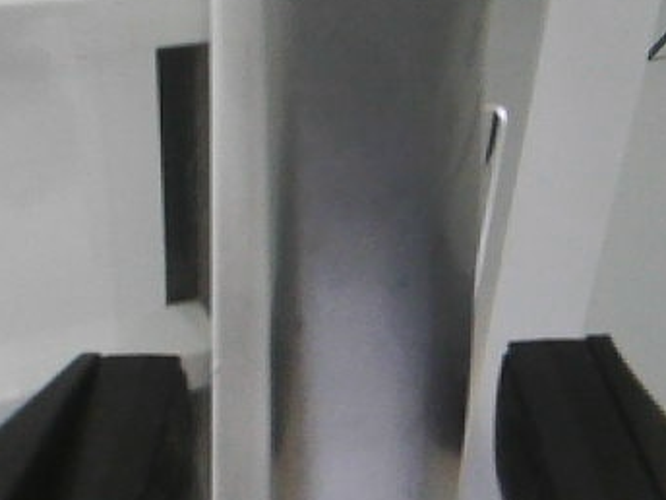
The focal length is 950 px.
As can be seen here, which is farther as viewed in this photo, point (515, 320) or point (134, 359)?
point (515, 320)

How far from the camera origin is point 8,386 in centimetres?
18.8

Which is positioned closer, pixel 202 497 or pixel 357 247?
pixel 357 247

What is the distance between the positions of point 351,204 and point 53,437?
48mm

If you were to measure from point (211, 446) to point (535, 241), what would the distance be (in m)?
0.07

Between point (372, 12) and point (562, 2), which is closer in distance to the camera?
point (372, 12)

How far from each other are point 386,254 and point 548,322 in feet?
0.23

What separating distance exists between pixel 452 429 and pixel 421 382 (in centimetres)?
1.1

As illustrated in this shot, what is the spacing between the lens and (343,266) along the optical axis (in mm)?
126

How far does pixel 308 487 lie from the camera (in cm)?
13.9

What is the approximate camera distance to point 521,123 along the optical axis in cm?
15.9

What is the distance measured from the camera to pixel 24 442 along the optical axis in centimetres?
8.9

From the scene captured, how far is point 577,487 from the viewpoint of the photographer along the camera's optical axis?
0.09m

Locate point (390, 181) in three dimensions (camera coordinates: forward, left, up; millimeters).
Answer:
(122, -7, 9)

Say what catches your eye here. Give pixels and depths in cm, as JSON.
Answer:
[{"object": "handle", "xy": [366, 225], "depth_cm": 12.4}]

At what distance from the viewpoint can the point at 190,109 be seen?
0.16 metres

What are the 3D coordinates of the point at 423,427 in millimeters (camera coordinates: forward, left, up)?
(137, -13, -25)

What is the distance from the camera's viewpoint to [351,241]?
0.411 feet
